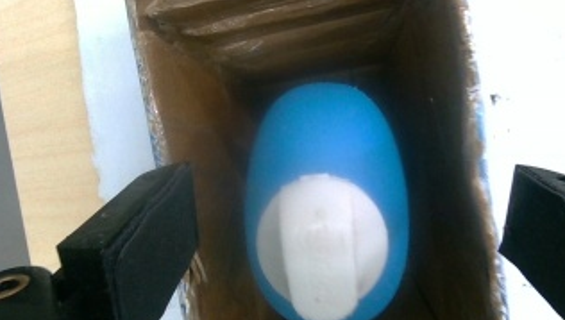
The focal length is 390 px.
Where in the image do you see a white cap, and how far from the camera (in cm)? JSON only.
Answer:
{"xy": [320, 251], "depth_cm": 8.8}

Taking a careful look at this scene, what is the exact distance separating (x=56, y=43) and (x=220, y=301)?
287 millimetres

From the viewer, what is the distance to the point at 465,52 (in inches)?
4.42

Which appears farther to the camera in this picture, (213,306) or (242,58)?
(242,58)

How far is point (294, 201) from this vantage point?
0.311 ft

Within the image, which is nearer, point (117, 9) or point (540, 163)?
point (540, 163)

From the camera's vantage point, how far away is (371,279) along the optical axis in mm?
92

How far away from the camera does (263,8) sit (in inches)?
5.60

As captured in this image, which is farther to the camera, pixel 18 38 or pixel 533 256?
pixel 18 38

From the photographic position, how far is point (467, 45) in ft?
0.367

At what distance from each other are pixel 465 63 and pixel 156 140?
0.328ft

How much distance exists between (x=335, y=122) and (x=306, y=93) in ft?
0.063

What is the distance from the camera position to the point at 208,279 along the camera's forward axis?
0.466ft

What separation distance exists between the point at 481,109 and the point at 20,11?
37.5 centimetres

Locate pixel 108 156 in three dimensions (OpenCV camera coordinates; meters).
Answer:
(-0.138, -0.003, 0.319)

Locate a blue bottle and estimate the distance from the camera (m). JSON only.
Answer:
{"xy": [326, 210], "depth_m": 0.090}

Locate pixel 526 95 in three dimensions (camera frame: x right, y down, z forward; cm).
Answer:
(17.6, -4.6, 26.5)

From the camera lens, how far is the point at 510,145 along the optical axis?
26.7 cm

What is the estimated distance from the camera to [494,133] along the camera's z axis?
0.881 ft
